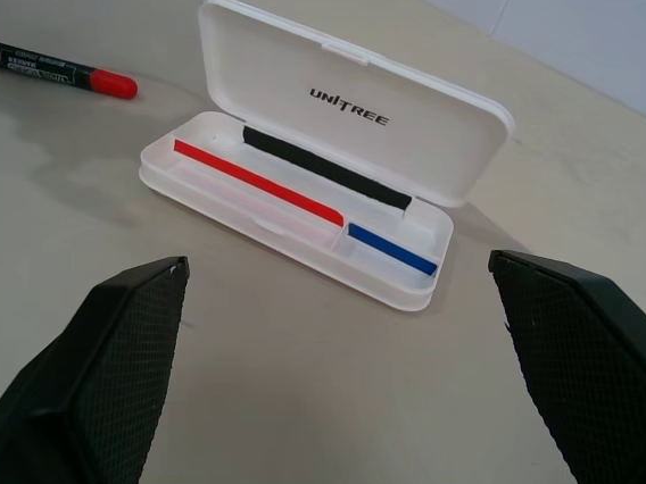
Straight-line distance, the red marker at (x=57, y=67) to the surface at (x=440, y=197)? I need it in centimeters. Roughly 30.1 centimeters.
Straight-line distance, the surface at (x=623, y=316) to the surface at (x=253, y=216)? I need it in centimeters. Roughly 20.2 centimeters.
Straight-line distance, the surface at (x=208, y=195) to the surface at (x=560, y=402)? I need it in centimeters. Roughly 21.2 centimeters.
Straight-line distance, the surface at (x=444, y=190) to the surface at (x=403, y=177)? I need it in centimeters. Roughly 2.7 centimeters.
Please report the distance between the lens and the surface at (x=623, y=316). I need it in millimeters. Roughly 67 millimeters.
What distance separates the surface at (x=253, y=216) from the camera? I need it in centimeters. Roughly 24.9 centimeters.
